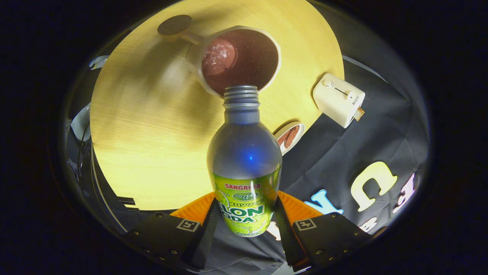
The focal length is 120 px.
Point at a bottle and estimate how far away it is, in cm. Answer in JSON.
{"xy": [244, 159], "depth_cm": 8.2}
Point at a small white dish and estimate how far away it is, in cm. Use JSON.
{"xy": [292, 124], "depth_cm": 43.7}
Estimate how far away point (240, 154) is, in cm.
8.2
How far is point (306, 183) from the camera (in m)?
0.63
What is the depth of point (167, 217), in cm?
6.6
